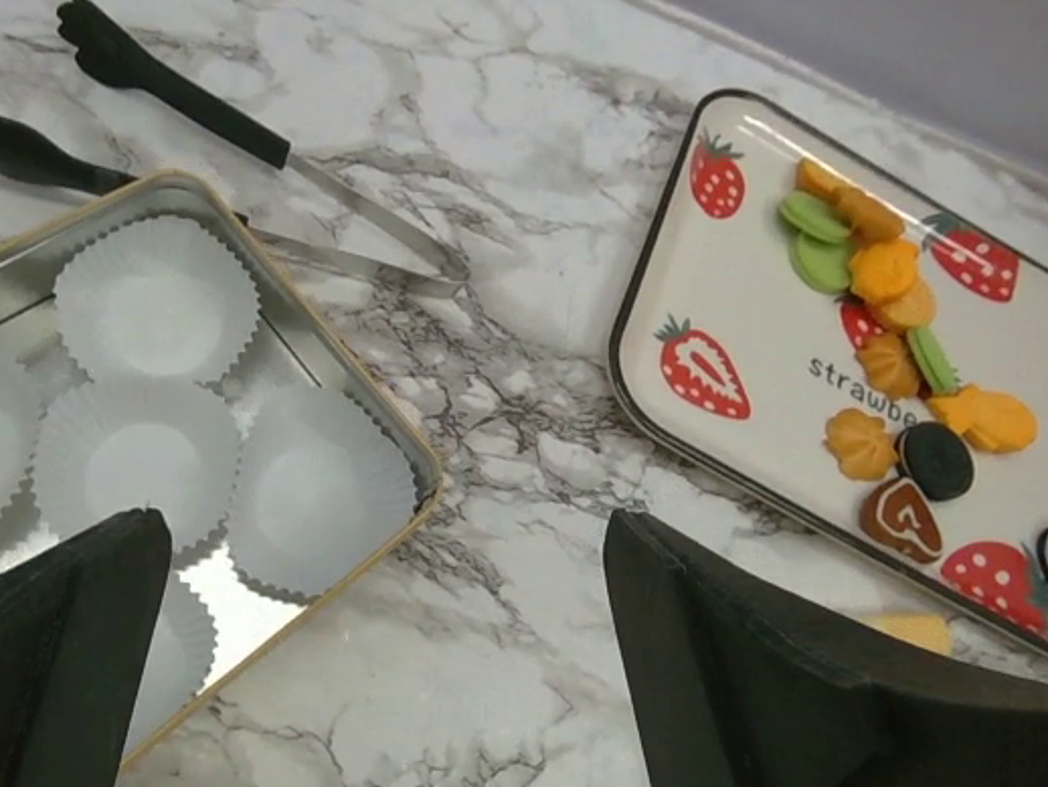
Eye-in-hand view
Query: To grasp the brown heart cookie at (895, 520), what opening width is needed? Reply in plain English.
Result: The real-world width of the brown heart cookie at (895, 520) is close to 4.9 centimetres.
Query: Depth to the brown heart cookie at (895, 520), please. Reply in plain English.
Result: Relative to the camera, the brown heart cookie at (895, 520) sits at a depth of 42.2 centimetres.
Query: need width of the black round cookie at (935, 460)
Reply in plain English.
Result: To grasp the black round cookie at (935, 460), the gripper must open about 4.8 centimetres.
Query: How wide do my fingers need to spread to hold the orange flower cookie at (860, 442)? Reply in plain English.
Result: The width of the orange flower cookie at (860, 442) is 3.1 centimetres.
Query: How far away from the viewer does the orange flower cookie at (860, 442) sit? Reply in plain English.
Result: From the lens, the orange flower cookie at (860, 442) is about 43.5 centimetres away.
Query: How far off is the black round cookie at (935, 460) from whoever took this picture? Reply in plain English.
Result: From the viewpoint of this photo, the black round cookie at (935, 460) is 44.4 centimetres away.
